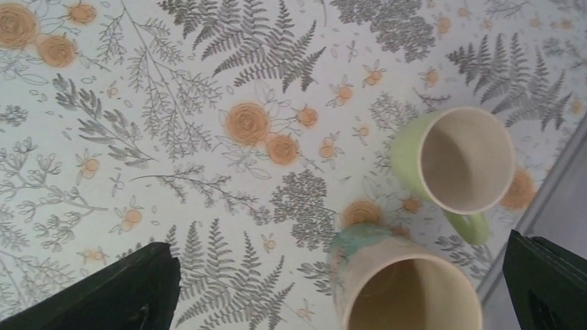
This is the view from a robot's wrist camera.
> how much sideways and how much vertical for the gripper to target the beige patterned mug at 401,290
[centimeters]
4.7 to the right / 19.5 down
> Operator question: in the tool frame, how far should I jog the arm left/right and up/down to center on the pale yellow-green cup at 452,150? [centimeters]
10.0 to the right / 9.7 down
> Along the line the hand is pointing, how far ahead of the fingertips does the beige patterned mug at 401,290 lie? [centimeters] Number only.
16.1
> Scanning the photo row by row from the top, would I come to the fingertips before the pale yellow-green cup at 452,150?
no
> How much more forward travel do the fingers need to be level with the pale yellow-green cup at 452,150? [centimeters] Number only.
24.5
